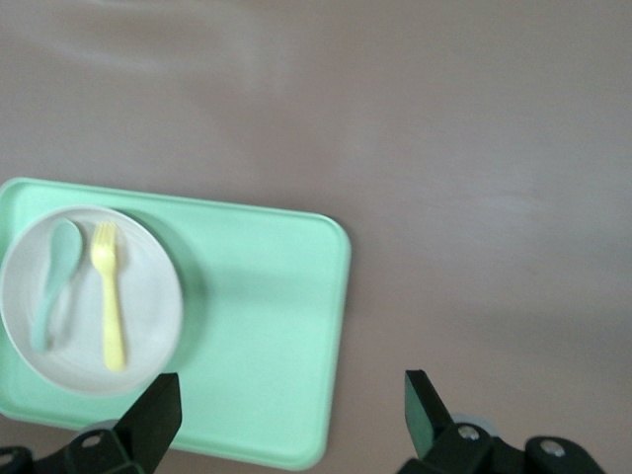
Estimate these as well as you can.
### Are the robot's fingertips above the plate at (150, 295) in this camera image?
No

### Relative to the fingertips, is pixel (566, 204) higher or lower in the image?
Higher

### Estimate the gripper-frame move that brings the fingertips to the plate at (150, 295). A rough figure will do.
Left by 0.16 meters, down by 0.03 meters, forward by 0.24 meters

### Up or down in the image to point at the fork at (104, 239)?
Up

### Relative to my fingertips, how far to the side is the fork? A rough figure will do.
Left by 0.21 meters

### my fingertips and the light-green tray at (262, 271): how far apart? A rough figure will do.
0.23 meters

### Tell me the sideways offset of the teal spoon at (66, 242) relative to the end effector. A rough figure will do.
Left by 0.25 meters

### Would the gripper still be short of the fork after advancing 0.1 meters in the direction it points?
Yes

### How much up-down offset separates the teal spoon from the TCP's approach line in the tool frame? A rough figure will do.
Up by 0.03 meters

